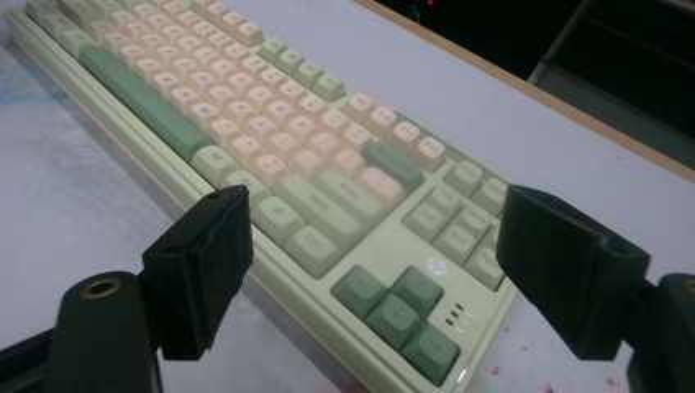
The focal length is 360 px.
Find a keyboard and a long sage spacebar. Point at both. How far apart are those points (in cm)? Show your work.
Keyboard: pixel (223, 110), depth ~ 21.5 cm
Long sage spacebar: pixel (158, 113), depth ~ 19.8 cm
Offset across the image ~ 3.1 cm
Depth offset = 21.5 - 19.8 = 1.7 cm
Straight-line distance = sqrt(offset across the image**2 + depth offset**2) = sqrt(3.1**2 + 1.7**2) = 3.5 cm
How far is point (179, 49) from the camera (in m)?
0.250
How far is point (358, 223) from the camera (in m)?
0.175
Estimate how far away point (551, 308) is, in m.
0.081
